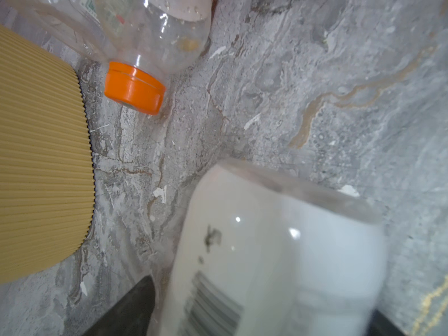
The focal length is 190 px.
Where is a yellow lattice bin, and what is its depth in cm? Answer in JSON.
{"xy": [32, 156], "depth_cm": 13.4}
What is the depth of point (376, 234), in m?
0.088
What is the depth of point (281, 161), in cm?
11.0
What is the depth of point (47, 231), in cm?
13.9
